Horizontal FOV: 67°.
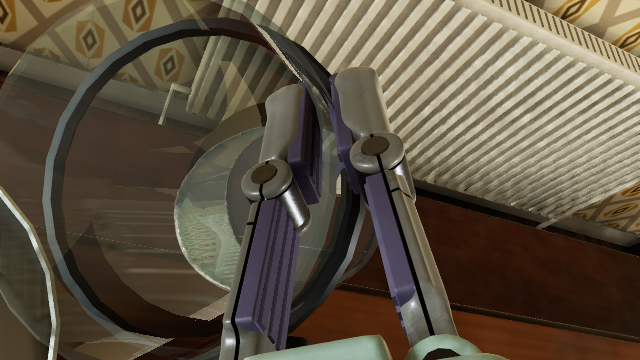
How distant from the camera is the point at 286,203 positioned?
0.11m

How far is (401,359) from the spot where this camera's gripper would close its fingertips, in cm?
31.8

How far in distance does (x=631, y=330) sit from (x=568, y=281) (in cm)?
17.9

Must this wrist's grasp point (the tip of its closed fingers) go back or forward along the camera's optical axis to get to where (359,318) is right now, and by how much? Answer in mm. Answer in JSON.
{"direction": "forward", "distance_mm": 267}

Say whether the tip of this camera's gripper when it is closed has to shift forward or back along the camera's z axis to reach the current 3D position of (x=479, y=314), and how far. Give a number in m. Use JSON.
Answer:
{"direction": "forward", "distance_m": 0.327}

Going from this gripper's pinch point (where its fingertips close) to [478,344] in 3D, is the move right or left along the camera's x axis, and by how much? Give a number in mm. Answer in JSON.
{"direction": "right", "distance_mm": 142}

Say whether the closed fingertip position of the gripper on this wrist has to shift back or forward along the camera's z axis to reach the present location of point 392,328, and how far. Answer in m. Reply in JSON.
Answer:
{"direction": "forward", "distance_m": 0.277}

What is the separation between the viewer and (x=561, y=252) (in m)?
1.04

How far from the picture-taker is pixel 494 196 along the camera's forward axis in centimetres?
144.0

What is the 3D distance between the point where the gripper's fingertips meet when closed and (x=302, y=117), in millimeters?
9

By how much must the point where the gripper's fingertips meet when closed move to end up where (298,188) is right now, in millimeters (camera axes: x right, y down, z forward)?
(-7, 15, -17)

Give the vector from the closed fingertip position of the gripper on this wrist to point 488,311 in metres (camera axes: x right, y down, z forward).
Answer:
(0.160, 0.140, 0.336)

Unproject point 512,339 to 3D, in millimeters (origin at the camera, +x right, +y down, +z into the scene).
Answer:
(183, 151, 457)

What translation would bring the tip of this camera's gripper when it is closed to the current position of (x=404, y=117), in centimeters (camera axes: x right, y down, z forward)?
(19.2, -13.1, 98.2)

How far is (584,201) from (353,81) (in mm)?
1544

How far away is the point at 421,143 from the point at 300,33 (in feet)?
1.48

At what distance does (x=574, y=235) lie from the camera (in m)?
1.84

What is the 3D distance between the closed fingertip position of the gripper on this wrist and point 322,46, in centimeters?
83.9

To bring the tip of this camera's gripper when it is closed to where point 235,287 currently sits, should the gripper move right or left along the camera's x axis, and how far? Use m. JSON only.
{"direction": "left", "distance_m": 0.017}

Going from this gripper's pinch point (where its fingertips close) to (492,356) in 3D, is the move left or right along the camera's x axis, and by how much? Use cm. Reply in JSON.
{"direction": "right", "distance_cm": 1.8}
